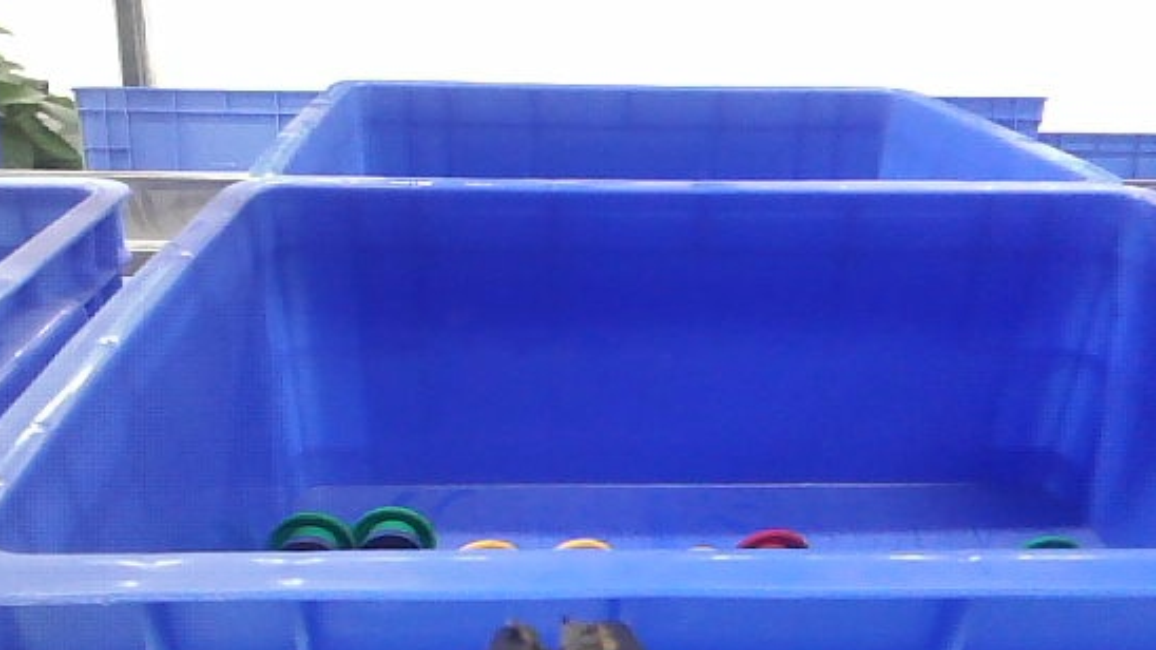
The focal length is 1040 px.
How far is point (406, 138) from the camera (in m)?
0.752
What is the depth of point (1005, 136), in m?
0.604
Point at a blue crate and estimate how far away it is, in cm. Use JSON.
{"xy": [368, 127], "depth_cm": 74.8}
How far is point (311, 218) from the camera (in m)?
0.463
